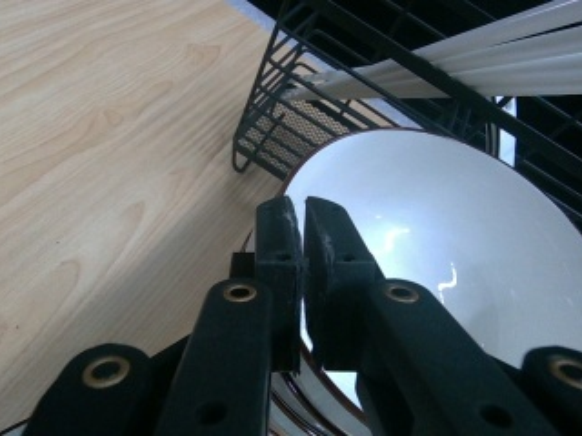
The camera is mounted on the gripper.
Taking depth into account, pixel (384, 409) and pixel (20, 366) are seventeen centimetres apart.
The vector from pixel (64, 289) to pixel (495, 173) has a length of twenty centimetres.
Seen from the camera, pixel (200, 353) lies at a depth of six centimetres.
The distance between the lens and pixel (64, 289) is nineteen centimetres.
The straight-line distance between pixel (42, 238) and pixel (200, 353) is eighteen centimetres.
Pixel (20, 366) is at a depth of sixteen centimetres.
